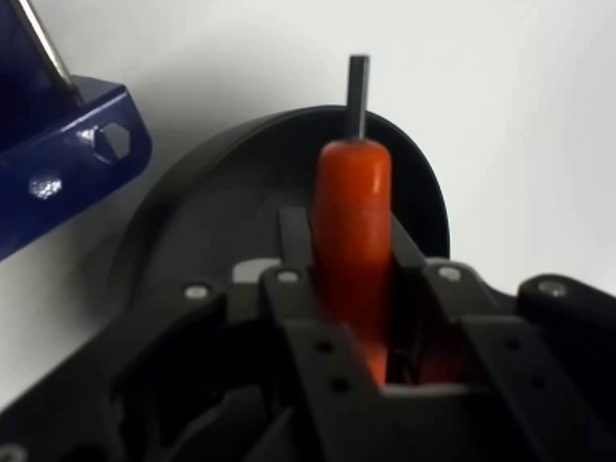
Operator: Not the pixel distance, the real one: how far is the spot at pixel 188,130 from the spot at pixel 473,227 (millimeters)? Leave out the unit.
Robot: 227
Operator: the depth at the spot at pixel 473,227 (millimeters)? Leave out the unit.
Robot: 415
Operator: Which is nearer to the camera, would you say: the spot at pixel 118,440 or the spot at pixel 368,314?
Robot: spot at pixel 118,440
